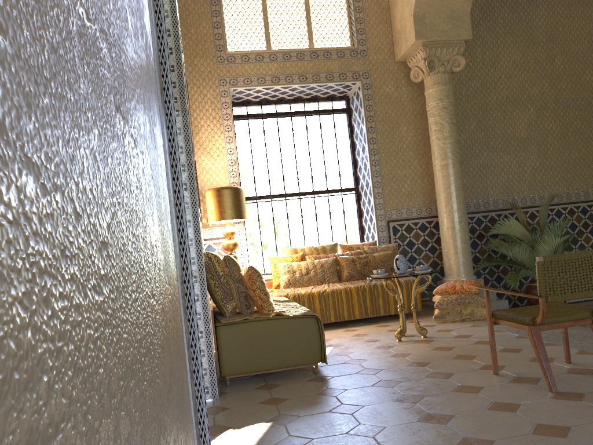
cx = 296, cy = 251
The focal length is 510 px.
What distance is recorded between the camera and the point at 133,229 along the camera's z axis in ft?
2.79

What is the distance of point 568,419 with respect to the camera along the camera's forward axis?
12.7ft

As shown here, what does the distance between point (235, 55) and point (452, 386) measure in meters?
8.21

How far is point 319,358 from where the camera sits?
6.06 m

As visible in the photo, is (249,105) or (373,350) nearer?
(373,350)

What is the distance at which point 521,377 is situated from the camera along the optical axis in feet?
16.7

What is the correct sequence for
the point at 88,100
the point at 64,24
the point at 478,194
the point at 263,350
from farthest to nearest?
the point at 478,194 → the point at 263,350 → the point at 88,100 → the point at 64,24

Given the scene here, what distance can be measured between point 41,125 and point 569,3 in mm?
14354

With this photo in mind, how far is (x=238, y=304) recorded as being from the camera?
20.1 ft

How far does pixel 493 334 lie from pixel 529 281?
5718 mm

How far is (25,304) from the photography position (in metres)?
0.33

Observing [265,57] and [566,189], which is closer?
[265,57]

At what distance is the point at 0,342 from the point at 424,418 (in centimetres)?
434

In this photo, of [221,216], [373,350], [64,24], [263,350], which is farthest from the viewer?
[221,216]

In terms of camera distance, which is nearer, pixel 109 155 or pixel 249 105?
pixel 109 155

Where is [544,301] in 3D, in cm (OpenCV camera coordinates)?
(220, 44, 456)

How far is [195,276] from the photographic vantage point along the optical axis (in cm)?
546

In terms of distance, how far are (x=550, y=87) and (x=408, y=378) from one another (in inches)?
366

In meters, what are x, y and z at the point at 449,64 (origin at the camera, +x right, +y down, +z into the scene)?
(3.09, -3.78, 10.35)

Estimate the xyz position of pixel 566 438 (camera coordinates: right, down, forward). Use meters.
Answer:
(1.86, 1.29, 3.53)

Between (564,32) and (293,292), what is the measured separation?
8.87 metres

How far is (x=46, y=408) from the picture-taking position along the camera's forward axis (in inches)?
13.8

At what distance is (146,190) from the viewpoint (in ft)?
3.63
